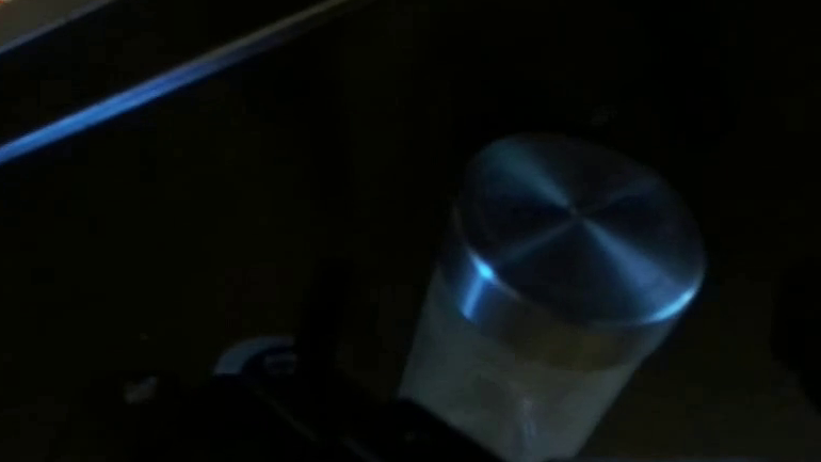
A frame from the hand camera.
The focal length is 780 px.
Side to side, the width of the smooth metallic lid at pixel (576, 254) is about 1.7 in.
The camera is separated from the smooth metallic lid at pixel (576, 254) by 5.0 in.
